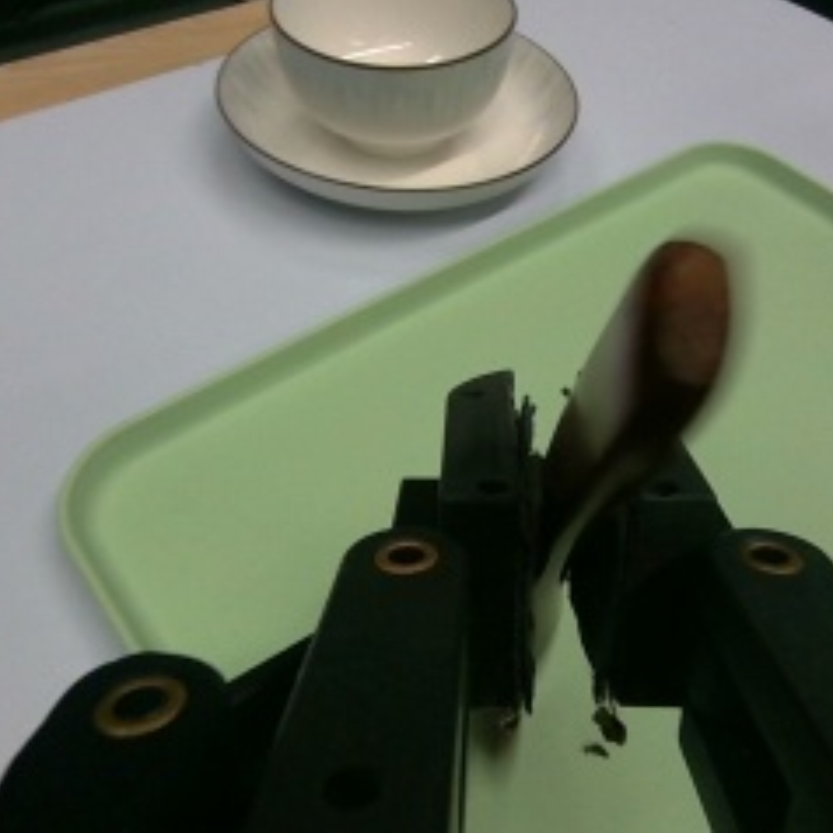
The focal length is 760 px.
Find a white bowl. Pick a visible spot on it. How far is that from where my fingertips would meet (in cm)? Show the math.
Where the fingertips would meet: at (537, 463), depth: about 11.4 cm
White bowl: at (404, 43), depth: about 39.9 cm
Forward = object depth - fingertip depth = 39.9 - 11.4 = 28.5 cm
Right of the fingertips: about -4.6 cm
Down from the fingertips: about -20.3 cm
Distance = sqrt(forward^2 + right^2 + down^2) = sqrt(28.5^2 + (-4.6)^2 + (-20.3)^2) = 35.3 cm
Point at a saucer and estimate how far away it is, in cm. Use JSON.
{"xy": [495, 155], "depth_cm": 38.7}
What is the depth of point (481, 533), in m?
0.081
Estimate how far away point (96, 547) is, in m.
0.243
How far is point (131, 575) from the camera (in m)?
0.240
